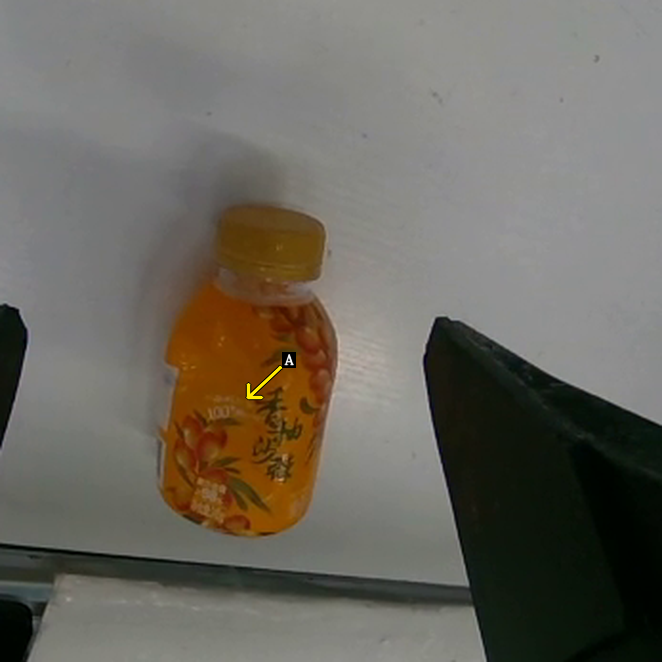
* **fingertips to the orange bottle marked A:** 119 mm
